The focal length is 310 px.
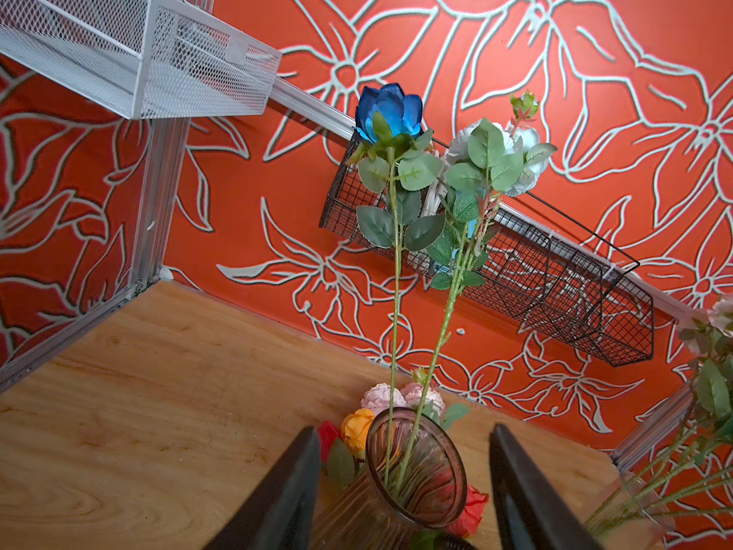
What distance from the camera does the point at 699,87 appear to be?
16.82 inches

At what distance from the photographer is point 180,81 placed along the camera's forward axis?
10.73 inches

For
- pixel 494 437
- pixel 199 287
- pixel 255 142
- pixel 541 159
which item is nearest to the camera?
pixel 494 437

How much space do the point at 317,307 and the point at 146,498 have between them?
1.208ft

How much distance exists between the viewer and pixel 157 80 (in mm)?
250

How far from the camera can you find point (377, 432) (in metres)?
0.282

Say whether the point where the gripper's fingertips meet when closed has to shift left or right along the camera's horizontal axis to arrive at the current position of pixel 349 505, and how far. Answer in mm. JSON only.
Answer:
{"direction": "left", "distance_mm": 24}

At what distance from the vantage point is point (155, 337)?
532 millimetres

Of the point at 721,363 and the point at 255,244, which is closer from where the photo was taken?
the point at 721,363

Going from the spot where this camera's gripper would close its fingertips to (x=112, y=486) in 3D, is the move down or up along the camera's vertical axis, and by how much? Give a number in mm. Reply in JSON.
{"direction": "down", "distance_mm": 162}

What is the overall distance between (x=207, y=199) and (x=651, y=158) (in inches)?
31.43

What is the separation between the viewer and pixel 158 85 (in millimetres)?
254

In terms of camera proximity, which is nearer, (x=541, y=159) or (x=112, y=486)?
(x=541, y=159)

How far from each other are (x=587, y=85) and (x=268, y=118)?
52.2 cm

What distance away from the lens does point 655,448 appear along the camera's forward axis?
2.322 ft

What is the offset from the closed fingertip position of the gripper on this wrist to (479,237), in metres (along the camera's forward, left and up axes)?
(0.223, -0.113, 0.086)

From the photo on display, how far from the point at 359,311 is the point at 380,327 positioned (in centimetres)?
5.8

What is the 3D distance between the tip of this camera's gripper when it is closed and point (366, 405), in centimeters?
45.3

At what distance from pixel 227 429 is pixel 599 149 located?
2.351 feet

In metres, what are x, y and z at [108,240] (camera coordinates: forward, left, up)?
(0.543, 0.408, 0.053)

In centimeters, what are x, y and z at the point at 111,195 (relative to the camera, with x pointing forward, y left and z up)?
(50.8, 37.9, 11.3)

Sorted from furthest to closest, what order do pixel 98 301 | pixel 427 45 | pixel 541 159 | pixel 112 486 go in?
pixel 98 301 → pixel 427 45 → pixel 112 486 → pixel 541 159

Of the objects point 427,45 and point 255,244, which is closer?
point 427,45

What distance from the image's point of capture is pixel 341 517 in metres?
0.306

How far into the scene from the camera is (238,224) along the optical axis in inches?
24.10

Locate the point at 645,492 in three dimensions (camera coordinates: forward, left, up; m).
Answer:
(0.378, -0.373, -0.272)

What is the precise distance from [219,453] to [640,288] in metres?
0.769
